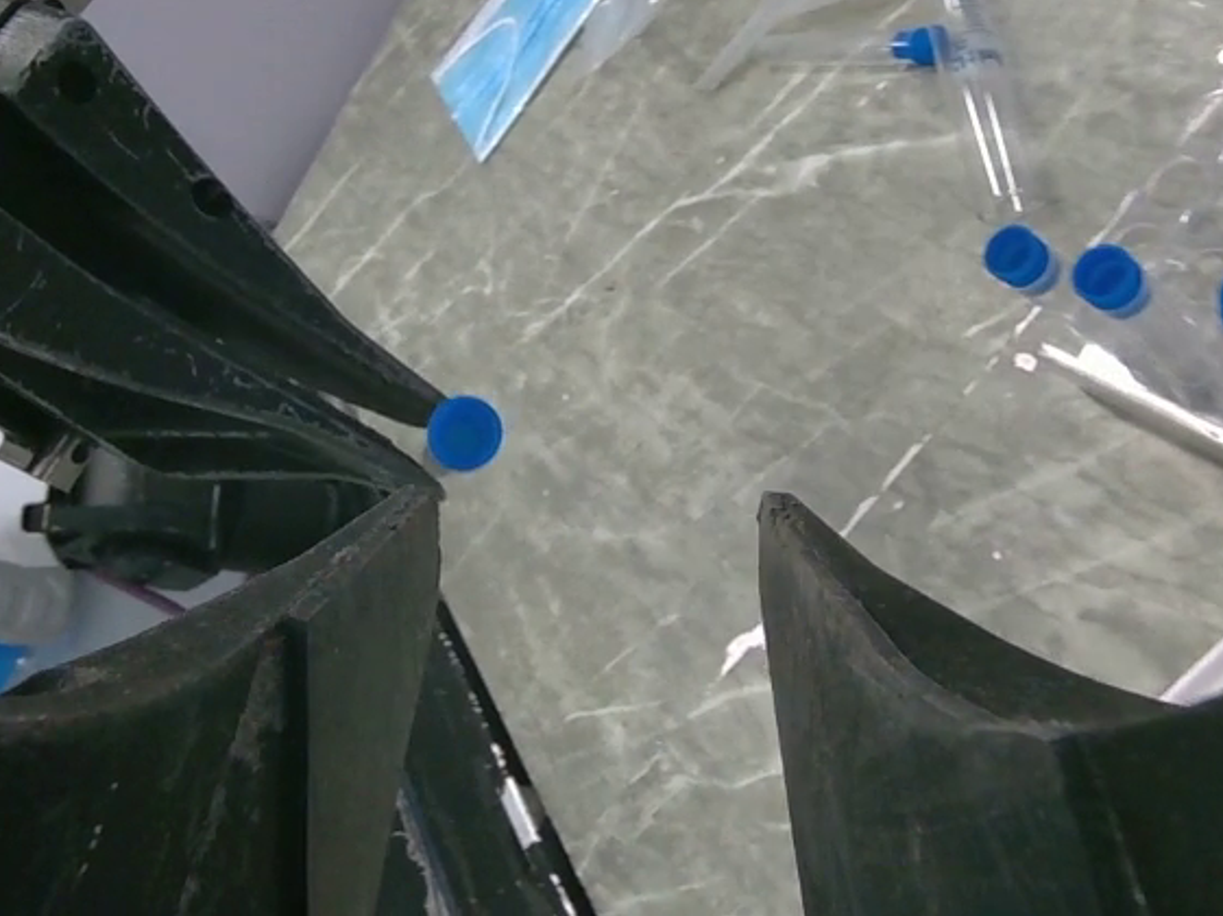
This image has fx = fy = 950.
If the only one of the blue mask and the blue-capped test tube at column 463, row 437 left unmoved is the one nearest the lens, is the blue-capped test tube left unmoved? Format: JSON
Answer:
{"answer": "yes"}
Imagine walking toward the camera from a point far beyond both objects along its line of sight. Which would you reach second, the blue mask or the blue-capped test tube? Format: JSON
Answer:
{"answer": "the blue-capped test tube"}
